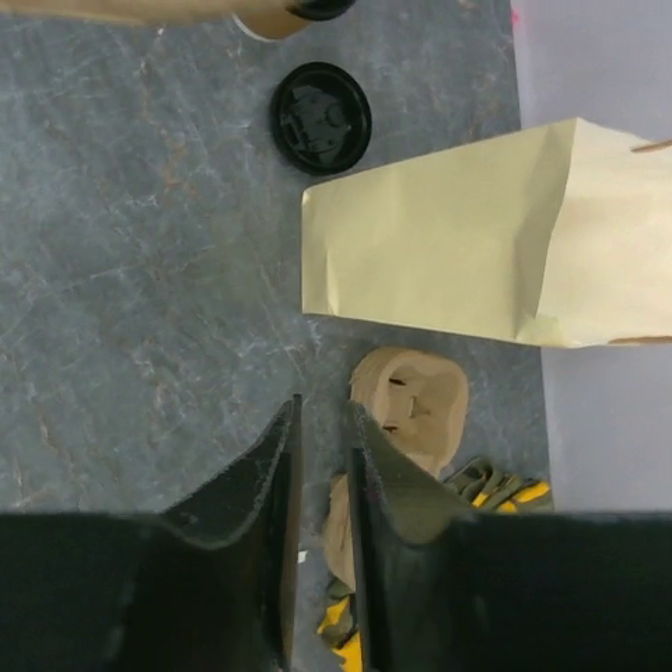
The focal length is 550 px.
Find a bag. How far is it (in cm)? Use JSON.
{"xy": [515, 238], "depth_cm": 28.5}
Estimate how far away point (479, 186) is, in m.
0.308
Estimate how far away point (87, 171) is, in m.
0.400
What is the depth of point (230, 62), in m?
0.443
